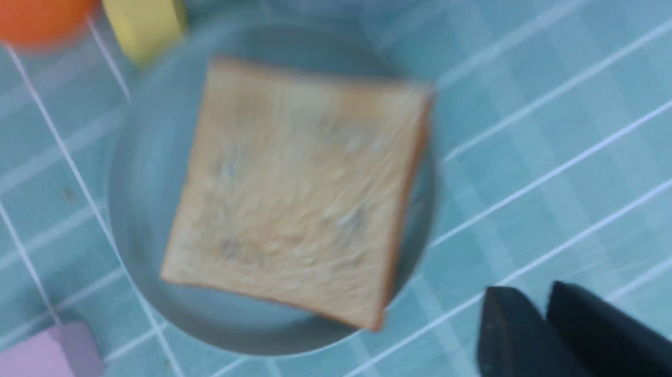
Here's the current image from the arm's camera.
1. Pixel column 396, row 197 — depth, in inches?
8.9 inches
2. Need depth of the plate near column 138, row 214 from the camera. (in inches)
10.8 inches
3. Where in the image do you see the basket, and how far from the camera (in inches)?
not in the image
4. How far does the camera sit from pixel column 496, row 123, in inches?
11.5 inches
